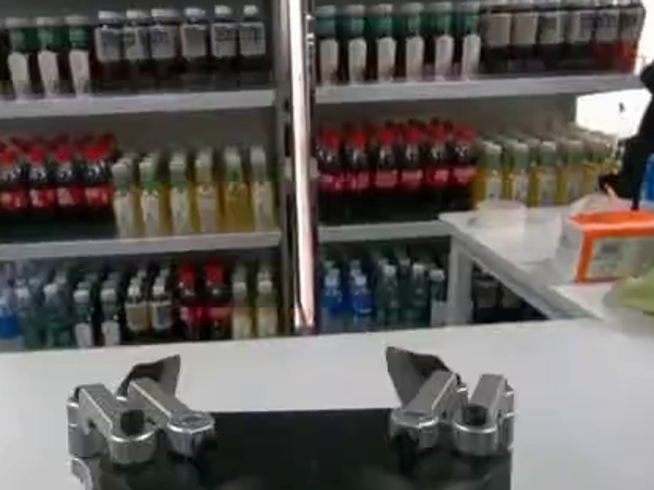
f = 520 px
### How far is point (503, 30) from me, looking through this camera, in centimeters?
138.0 cm

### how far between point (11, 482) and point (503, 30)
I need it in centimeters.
141.5 cm

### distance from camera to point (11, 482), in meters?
0.403 m

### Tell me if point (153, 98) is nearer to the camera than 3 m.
yep

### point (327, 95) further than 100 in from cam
nope

